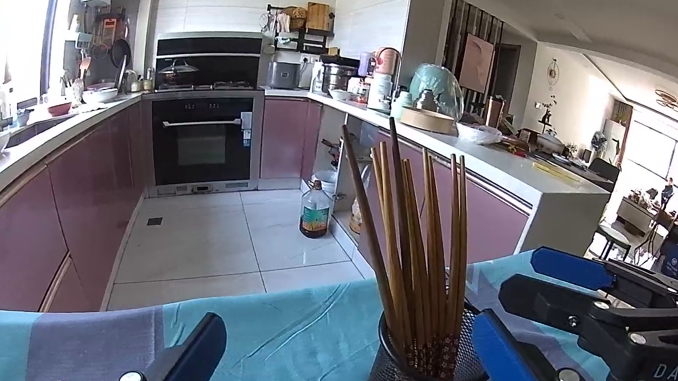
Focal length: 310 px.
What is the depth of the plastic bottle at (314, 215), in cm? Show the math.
True span ≈ 35.0 cm
Edge pixels: (312, 237), (318, 180)
Span in the image = √((318 - 312)² + (237 - 180)²) = 57 px
Depth = focal length · true span / span in the image = 310 · 35.0 / 57 = 190.4 cm
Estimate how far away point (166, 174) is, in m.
2.01
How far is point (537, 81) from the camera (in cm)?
360.9
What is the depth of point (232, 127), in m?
2.07
